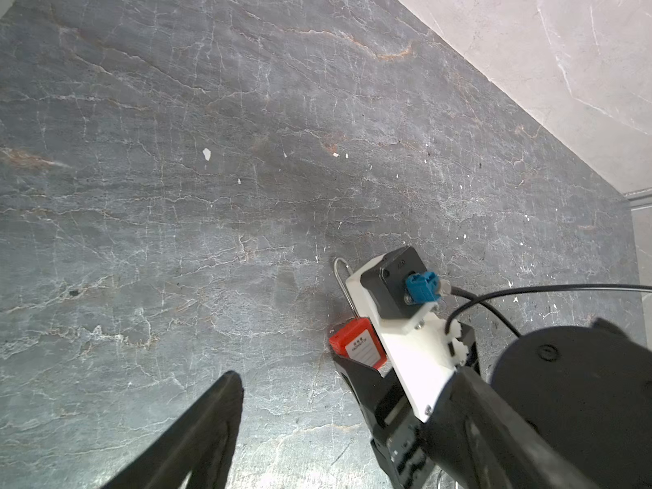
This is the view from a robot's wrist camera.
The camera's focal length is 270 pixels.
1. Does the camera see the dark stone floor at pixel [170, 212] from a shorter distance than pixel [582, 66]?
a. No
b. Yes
b
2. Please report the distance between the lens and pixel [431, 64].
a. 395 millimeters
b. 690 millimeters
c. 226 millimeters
a
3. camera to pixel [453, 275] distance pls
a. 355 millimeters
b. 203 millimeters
a
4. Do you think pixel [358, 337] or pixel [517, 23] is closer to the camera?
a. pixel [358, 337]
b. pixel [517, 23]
a
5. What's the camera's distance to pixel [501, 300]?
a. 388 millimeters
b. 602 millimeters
a
